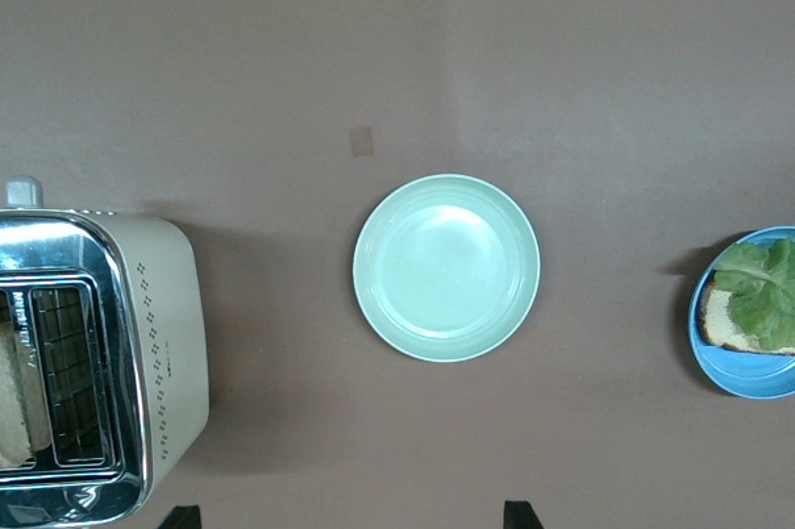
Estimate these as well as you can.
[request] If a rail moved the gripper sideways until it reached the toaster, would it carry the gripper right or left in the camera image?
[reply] left
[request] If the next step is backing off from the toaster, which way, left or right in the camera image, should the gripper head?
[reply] right
